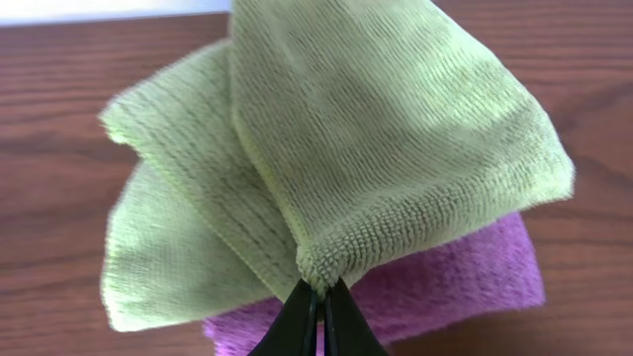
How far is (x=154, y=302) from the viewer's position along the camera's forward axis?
117mm

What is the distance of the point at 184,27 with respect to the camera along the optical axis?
0.203 metres

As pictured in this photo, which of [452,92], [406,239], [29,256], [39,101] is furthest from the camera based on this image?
[39,101]

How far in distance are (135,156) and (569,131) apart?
251 millimetres

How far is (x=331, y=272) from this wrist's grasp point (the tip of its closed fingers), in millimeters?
8

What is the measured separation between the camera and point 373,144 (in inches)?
4.73

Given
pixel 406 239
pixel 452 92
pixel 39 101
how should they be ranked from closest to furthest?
pixel 406 239, pixel 452 92, pixel 39 101

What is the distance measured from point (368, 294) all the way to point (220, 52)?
117mm

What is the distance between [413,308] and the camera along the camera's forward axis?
0.446 ft

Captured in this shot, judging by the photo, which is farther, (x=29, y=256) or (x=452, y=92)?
(x=29, y=256)

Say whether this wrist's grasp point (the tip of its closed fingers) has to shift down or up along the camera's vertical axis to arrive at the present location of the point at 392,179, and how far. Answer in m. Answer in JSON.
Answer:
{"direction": "up", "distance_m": 0.033}

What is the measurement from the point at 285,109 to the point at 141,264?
3.13 inches

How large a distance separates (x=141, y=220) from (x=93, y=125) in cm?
10.3

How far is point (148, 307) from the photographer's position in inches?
4.59

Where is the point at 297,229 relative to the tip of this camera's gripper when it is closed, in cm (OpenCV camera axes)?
(-0.6, -1.6, 1.4)

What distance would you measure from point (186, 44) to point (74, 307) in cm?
16.2

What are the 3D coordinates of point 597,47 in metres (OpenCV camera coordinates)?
(0.173, -0.081, 0.197)

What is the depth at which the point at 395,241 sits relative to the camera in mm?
105

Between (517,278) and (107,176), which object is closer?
(517,278)

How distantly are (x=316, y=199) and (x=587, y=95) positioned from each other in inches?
7.39

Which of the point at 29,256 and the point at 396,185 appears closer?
the point at 396,185

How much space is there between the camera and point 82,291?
0.168 meters

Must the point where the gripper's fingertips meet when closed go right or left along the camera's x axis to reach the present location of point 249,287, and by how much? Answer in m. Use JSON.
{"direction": "left", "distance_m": 0.024}

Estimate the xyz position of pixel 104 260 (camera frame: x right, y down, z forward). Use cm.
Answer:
(-11.6, 4.4, 17.2)

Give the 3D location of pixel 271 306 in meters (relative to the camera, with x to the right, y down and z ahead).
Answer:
(-0.019, 0.050, 0.127)

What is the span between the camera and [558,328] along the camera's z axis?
0.161 meters

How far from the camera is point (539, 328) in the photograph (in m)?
0.162
